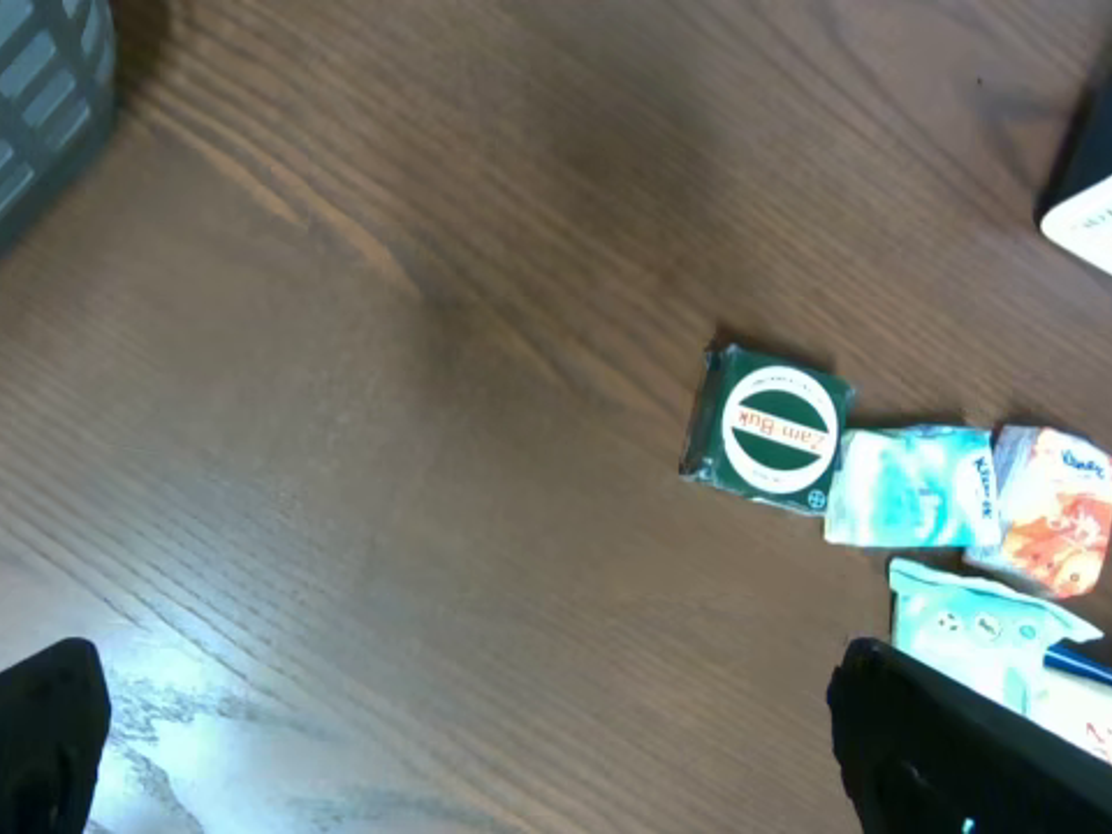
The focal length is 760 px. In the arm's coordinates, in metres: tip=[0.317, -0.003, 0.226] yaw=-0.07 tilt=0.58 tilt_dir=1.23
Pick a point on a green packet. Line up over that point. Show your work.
Green packet: at (772, 406)
Going straight down, the gripper lands at: (364, 550)
Gap right in the picture ≈ 0.176 m
Gap up in the picture ≈ 0.064 m
Picture right, in the arm's axes = (cos(yaw), sin(yaw)) = (cos(-0.07), sin(-0.07)) = (0.998, -0.070)
Picture up, in the arm's axes = (-sin(yaw), cos(yaw)) = (0.070, 0.998)
Move = gap right × picture right + gap up × picture up = 0.176 × (0.998, -0.070) + 0.064 × (0.070, 0.998) = (0.180, 0.052) m
New position = tip + move = (0.317, -0.003) + (0.180, 0.052) = (0.497, 0.049) m
Length of the move = √(0.180² + 0.052²) = 0.187 m
Lined up already (within 0.02 m)? 0.187 ≥ 0.02, so no
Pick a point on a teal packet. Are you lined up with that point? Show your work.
Teal packet: at (911, 499)
Going straight down, the gripper lands at: (364, 550)
Gap right in the picture ≈ 0.239 m
Gap up in the picture ≈ 0.024 m
Picture right, in the arm's axes = (cos(yaw), sin(yaw)) = (cos(-0.07), sin(-0.07)) = (0.998, -0.070)
Picture up, in the arm's axes = (-sin(yaw), cos(yaw)) = (0.070, 0.998)
Move = gap right × picture right + gap up × picture up = 0.239 × (0.998, -0.070) + 0.024 × (0.070, 0.998) = (0.240, 0.007) m
New position = tip + move = (0.317, -0.003) + (0.240, 0.007) = (0.557, 0.004) m
Length of the move = √(0.240² + 0.007²) = 0.240 m
Lined up (within 0.02 m)? 0.240 ≥ 0.02, so no
